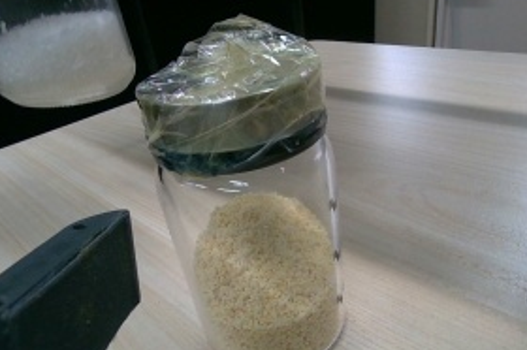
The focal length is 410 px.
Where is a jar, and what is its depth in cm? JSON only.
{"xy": [234, 111], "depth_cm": 10.2}
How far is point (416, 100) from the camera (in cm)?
38.6
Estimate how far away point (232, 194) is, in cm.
11.3
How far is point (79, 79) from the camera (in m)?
0.20
